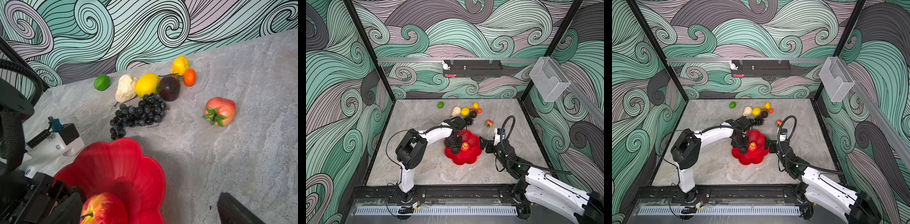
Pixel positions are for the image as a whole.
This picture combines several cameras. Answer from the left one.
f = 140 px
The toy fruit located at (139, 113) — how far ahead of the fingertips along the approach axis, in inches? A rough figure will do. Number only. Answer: 10
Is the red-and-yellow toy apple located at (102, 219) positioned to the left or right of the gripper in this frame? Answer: left
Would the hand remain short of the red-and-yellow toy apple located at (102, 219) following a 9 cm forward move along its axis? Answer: no
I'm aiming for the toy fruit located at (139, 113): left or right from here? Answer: left
